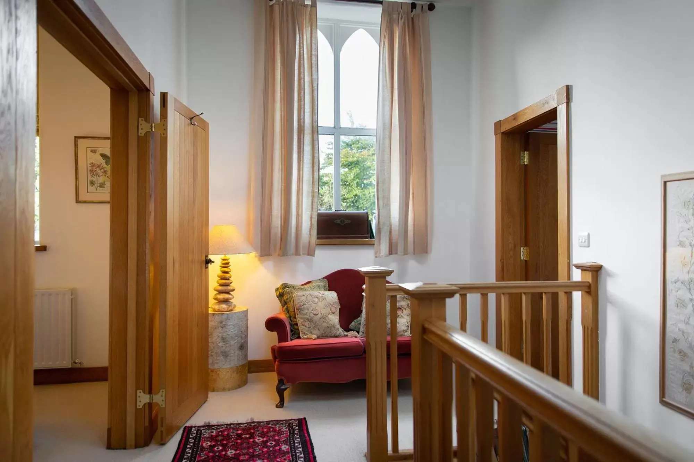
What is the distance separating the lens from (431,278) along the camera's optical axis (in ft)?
13.3

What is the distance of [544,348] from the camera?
2.38 metres

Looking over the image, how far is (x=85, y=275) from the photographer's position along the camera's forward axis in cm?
358

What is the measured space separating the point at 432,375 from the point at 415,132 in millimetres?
3023

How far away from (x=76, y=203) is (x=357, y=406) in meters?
2.79

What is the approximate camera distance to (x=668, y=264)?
2.03 m

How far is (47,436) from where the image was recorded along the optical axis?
2.56m

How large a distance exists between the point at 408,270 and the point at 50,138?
10.6 ft

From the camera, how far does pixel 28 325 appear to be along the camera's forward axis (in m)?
1.34

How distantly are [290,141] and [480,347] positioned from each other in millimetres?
3126

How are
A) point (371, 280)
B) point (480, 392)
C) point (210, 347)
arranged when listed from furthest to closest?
1. point (210, 347)
2. point (371, 280)
3. point (480, 392)

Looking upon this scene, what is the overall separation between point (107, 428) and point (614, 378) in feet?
9.33

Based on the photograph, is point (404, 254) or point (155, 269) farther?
point (404, 254)

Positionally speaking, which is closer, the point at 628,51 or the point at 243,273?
the point at 628,51

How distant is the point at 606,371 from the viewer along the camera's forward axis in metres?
2.44

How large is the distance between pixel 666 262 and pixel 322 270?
2.58 m

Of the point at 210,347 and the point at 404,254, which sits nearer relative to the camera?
the point at 210,347

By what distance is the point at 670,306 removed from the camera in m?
2.02

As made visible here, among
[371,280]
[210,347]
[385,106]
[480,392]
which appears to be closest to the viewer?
[480,392]

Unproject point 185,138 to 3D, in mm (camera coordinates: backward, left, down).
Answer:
(-2832, 1052, -602)

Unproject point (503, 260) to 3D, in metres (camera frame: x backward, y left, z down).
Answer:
(-3.55, -1.28, 0.24)

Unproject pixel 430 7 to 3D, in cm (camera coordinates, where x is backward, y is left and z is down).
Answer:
(-400, -77, -206)

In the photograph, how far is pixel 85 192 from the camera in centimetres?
359
